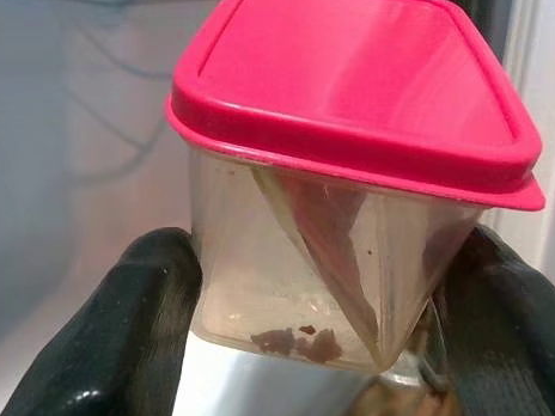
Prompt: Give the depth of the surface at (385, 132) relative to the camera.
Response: 6.9 cm

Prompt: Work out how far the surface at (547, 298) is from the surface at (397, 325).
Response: 3.3 cm

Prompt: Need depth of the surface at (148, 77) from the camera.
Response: 33.3 cm

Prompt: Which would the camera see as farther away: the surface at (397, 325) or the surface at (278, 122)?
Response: the surface at (397, 325)

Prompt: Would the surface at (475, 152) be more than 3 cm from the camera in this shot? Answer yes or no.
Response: yes

